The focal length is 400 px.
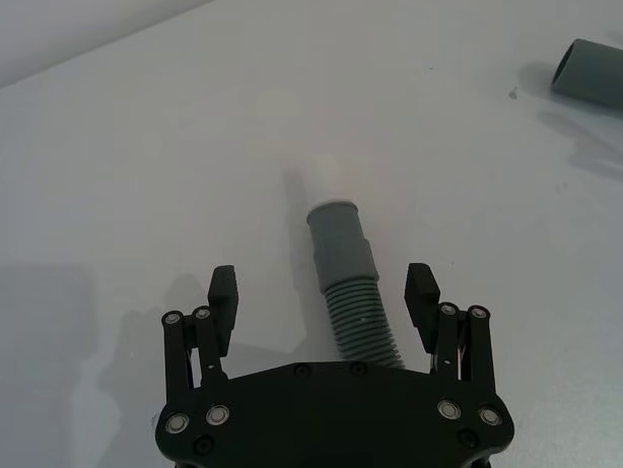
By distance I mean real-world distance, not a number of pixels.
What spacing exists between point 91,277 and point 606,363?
0.257 meters

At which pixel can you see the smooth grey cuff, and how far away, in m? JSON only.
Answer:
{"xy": [341, 246], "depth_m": 0.184}

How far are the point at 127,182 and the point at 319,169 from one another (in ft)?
0.373

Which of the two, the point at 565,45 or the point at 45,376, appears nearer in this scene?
the point at 45,376

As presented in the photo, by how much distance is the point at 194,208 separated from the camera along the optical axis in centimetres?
22.7

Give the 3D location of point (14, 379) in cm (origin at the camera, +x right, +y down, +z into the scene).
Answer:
(-13.9, 6.8, 18.4)

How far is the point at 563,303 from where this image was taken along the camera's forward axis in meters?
0.199

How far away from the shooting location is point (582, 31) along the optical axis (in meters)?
0.284

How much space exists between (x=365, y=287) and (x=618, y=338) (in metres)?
0.127

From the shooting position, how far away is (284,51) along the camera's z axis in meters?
0.281

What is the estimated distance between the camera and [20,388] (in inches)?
7.19

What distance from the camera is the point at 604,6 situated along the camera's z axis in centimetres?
29.4

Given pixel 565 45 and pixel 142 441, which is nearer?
pixel 142 441

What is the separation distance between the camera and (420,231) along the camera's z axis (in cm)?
21.8

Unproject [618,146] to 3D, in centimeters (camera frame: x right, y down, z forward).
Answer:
(18.5, -5.3, 24.0)

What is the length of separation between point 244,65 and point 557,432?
10.80 inches

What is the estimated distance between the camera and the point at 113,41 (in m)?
0.296

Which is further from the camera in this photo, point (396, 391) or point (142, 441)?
point (142, 441)
